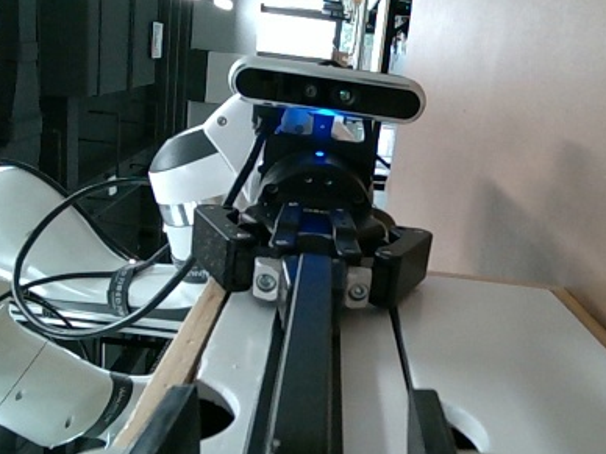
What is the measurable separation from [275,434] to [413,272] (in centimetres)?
17.1

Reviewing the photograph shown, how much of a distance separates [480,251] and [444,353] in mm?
337

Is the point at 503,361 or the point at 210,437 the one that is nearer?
the point at 210,437

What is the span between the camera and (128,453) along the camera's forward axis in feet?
0.426

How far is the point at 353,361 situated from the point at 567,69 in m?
0.276

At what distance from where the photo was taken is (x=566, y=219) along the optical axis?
37.7 centimetres

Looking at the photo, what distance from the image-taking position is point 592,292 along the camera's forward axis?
33.1cm

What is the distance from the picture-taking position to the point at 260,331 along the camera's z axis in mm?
254

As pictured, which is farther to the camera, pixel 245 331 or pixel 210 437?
pixel 245 331

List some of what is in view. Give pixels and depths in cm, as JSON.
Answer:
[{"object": "bar", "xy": [310, 354], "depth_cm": 17.0}]

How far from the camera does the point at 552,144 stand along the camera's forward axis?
0.415m

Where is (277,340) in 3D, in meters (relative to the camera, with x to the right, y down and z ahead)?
(-0.010, 0.045, 0.246)

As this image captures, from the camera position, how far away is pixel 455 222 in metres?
0.691

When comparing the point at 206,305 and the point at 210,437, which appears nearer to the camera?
the point at 210,437

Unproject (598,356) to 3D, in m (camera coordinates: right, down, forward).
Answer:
(0.136, 0.060, 0.271)

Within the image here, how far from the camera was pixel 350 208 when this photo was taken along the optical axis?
1.034ft

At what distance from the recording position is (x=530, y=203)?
0.447 m

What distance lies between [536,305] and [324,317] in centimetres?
18.1
